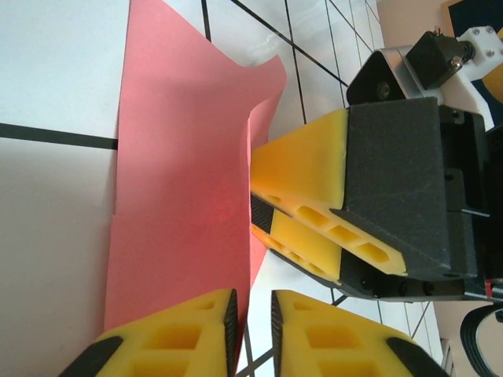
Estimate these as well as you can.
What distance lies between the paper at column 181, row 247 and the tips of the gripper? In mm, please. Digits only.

41

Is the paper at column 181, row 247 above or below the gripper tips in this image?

above

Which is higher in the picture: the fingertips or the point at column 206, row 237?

the point at column 206, row 237

